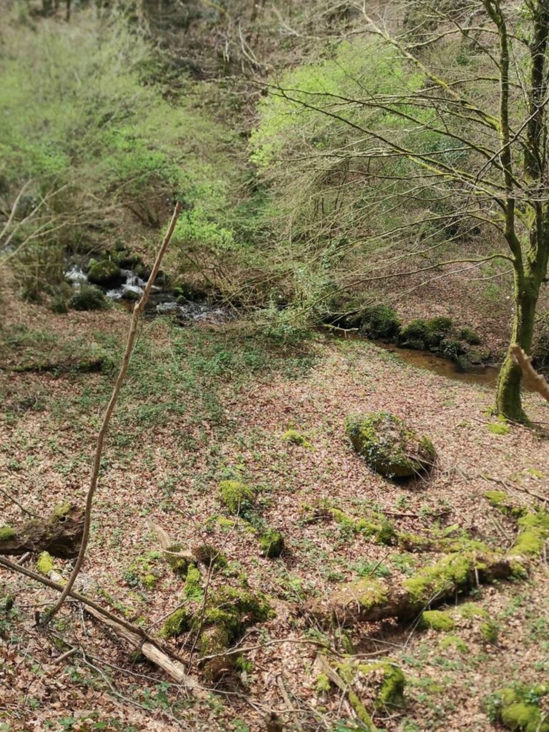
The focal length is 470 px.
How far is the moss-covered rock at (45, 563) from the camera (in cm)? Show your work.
Opposite edges: (44, 551), (45, 575)
True span ≈ 28.2 cm
Apparent span = sqrt((45 - 44)^2 + (575 - 551)^2) = 24 px
Distance from the camera = focal length * true span / apparent span = 470 * 28.2 / 24 = 552.2 cm
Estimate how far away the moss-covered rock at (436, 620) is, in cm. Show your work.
Opposite edges: (421, 617), (455, 624)
True span ≈ 37.2 cm
Apparent span = sqrt((455 - 421)^2 + (624 - 617)^2) = 35 px
Distance from the camera = focal length * true span / apparent span = 470 * 37.2 / 35 = 499.5 cm
